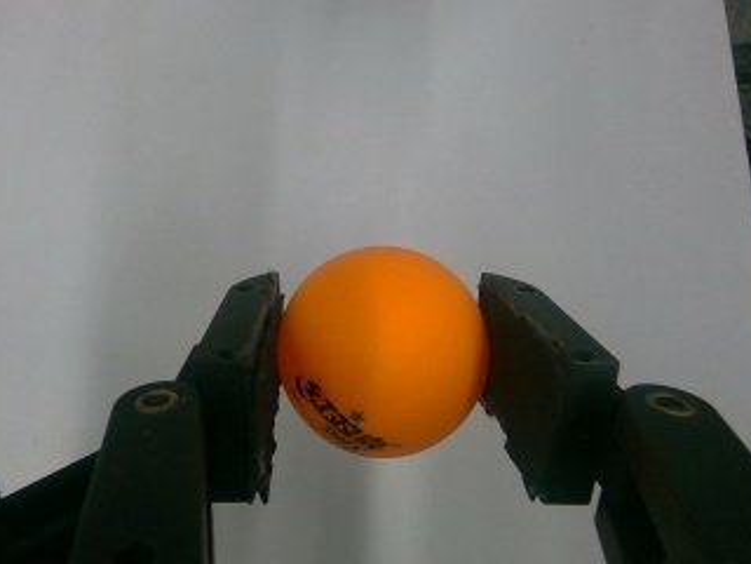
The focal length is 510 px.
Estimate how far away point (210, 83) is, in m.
0.209
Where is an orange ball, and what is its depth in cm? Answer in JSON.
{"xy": [381, 339], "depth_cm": 7.4}
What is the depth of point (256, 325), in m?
0.076
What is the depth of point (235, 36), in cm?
21.2
